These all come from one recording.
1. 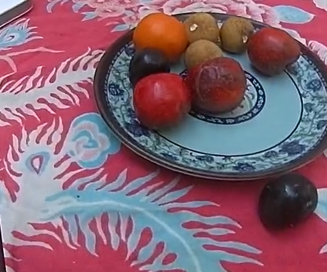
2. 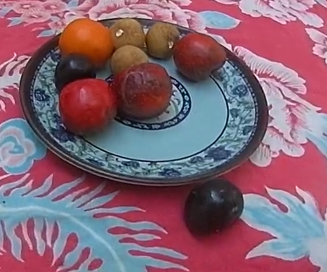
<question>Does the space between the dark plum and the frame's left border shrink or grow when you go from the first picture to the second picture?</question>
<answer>Shrink.</answer>
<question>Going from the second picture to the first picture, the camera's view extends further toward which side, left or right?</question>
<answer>Left.</answer>
